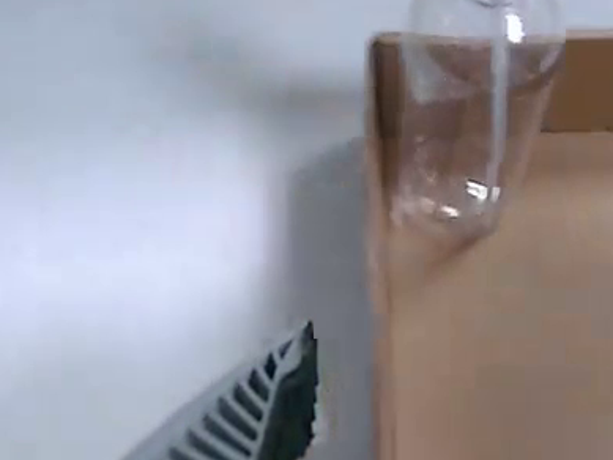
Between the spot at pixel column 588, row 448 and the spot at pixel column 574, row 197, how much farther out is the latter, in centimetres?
around 3.5 centimetres
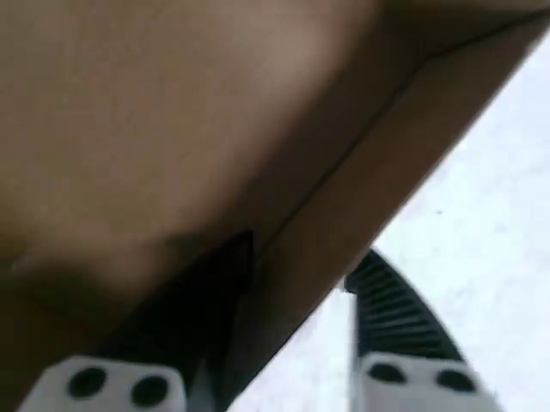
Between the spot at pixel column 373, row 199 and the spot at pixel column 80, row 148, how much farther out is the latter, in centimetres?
around 2.4 centimetres
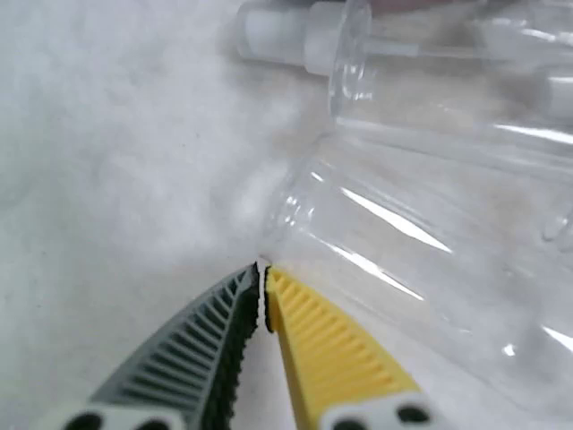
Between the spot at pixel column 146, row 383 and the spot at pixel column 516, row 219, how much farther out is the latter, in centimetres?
around 5.2 centimetres
